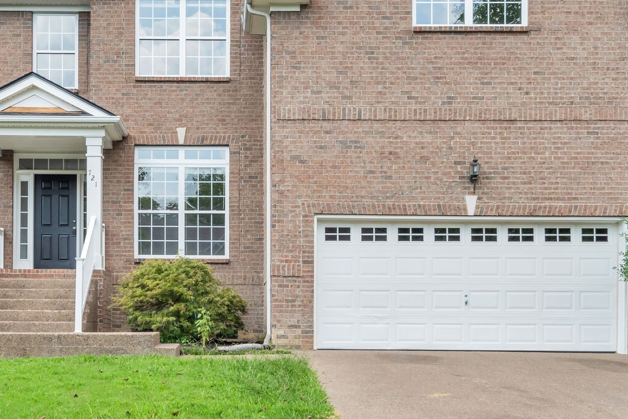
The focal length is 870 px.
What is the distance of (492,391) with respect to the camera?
9.79 m

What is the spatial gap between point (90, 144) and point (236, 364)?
5.22 metres

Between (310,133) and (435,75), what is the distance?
210 cm

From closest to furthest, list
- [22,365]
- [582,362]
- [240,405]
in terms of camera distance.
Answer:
[240,405], [22,365], [582,362]

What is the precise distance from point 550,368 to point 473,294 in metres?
2.04

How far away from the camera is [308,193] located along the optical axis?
1315cm

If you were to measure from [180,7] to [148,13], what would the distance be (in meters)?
0.59

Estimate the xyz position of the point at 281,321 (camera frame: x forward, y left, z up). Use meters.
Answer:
(13.04, 0.50, -1.66)

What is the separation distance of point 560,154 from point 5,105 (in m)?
8.79

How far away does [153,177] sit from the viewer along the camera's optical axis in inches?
601

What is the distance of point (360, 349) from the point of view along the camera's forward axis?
13234 mm

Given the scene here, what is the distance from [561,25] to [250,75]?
5261 millimetres

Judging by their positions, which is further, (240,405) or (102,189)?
(102,189)

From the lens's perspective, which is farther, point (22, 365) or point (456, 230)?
point (456, 230)

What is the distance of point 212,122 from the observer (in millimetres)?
15386

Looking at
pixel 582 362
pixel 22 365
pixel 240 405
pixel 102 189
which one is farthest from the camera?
pixel 102 189

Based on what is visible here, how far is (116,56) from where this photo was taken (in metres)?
15.2

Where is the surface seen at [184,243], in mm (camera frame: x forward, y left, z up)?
(15219, 2280, -603)

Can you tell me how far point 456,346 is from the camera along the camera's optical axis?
1339 centimetres

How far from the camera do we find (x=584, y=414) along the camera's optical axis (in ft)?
28.5

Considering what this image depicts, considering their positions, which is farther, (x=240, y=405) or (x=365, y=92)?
(x=365, y=92)

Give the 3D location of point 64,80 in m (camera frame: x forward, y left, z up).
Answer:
(15.95, 4.69, 2.43)

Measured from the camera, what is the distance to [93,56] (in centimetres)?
1522
